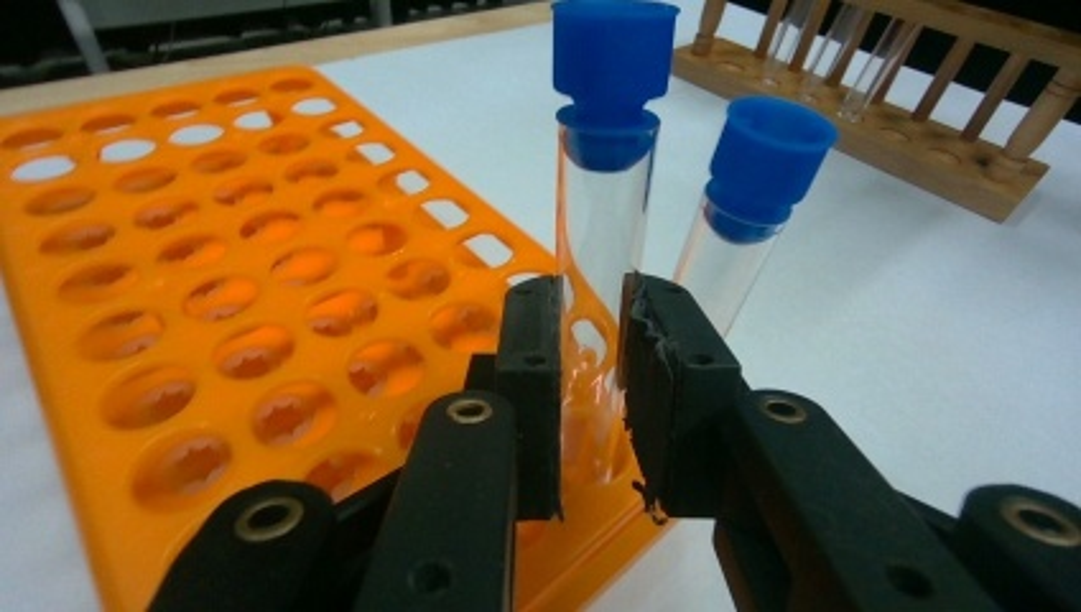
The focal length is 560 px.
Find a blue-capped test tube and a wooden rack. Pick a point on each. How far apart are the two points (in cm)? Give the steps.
Blue-capped test tube: at (778, 136), depth ≈ 8.1 cm
Wooden rack: at (936, 156), depth ≈ 32.7 cm
Gap across the image ≈ 21.1 cm
Depth gap = 32.7 − 8.1 = 24.6 cm
Distance = √(gap across the image² + depth gap²) = √(21.1² + 24.6²) = 32.4 cm
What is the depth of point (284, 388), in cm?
12.5
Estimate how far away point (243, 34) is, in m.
1.87
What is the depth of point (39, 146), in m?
0.19
